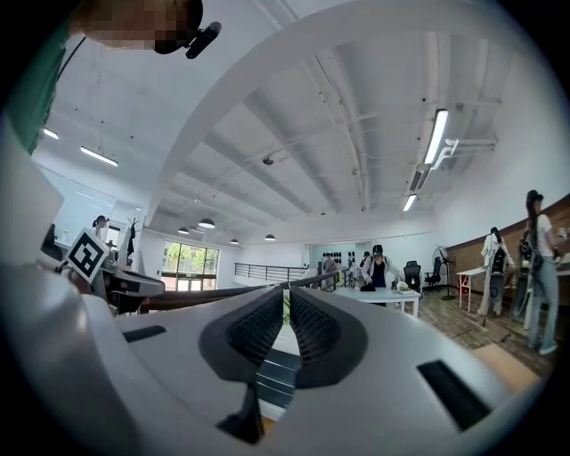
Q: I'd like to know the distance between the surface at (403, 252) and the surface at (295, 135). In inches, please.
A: The vector from the surface at (403, 252) to the surface at (295, 135) has a length of 223.6 inches.
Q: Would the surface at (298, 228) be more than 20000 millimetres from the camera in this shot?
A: no
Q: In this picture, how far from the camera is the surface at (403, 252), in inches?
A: The surface at (403, 252) lies at roughly 169.5 inches from the camera.
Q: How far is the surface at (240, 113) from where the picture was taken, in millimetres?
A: In camera coordinates, the surface at (240, 113) has a depth of 2035 millimetres.
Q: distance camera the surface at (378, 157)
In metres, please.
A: Measured from the camera, the surface at (378, 157) is 2.544 metres away.
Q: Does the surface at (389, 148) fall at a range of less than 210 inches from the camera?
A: yes
